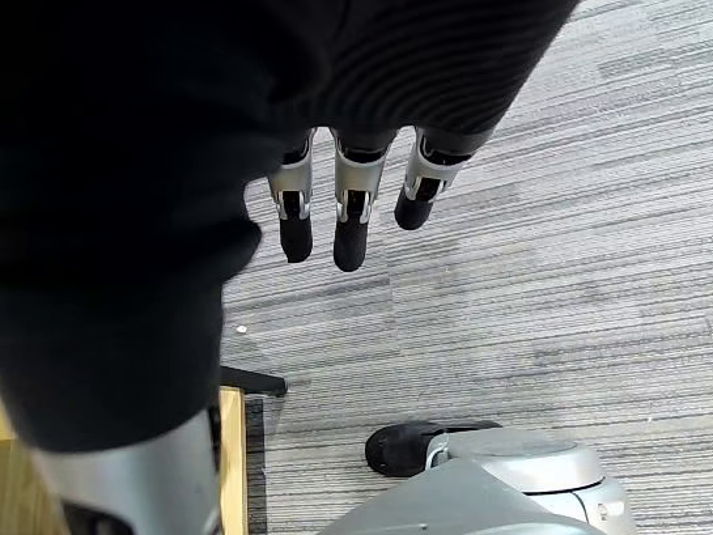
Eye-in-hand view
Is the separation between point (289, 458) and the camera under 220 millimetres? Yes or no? No
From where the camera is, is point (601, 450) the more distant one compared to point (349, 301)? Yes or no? No
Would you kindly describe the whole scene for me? A robotic hand with black and silver parts reaches in from the top left, above a grey carpet with thin streaky lines. A light wooden surface is at the lower left, and smooth silver-grey machine parts with a black piece beside them are at the bottom.
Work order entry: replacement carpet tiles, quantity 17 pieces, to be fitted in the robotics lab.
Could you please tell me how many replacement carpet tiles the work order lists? The work order lists 17 pieces.
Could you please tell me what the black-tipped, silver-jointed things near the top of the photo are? They are the fingers of a robotic hand.
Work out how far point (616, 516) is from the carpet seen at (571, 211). About 396 millimetres
